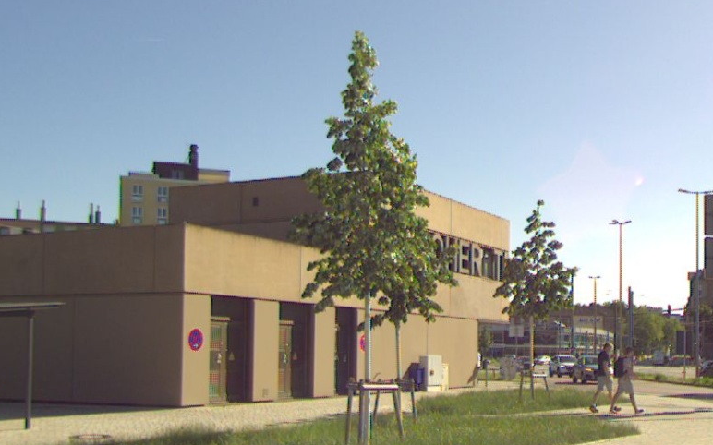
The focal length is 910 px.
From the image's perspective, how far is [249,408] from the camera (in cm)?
2218

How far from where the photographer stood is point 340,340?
101ft

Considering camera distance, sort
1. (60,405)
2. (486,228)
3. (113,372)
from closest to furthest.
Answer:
1. (60,405)
2. (113,372)
3. (486,228)

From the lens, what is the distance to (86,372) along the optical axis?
25.2 metres

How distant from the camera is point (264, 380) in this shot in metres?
26.7

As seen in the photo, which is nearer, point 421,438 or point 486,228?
point 421,438

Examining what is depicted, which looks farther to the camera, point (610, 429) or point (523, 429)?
point (610, 429)

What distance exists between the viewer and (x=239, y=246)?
1024 inches

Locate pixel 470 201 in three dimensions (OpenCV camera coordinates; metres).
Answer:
(5.00, -0.87, 39.56)

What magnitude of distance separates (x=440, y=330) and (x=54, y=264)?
15.7 metres

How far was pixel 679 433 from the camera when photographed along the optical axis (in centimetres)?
1507

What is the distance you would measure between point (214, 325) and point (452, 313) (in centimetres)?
1460

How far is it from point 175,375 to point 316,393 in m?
4.82

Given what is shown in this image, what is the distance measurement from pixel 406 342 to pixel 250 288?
933 centimetres

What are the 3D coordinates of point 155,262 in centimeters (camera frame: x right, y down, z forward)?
(-513, 103, 2439)

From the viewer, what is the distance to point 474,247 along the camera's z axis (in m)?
39.9

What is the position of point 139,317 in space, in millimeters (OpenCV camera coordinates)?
(-5554, 2401, 24408)

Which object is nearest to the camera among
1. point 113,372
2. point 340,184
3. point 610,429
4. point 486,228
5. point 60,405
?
point 340,184

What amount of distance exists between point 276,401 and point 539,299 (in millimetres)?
7995

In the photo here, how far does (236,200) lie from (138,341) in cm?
1129

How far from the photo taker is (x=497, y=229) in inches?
1655

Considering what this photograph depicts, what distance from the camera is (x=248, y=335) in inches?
1032

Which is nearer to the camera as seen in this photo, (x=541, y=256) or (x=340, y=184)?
(x=340, y=184)
